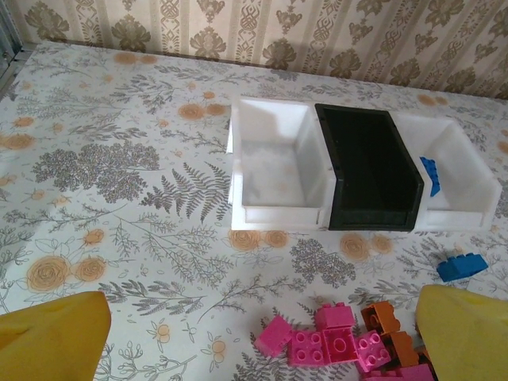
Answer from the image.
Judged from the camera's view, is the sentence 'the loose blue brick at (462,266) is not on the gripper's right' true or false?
false
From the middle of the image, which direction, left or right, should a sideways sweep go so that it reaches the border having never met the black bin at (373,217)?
left
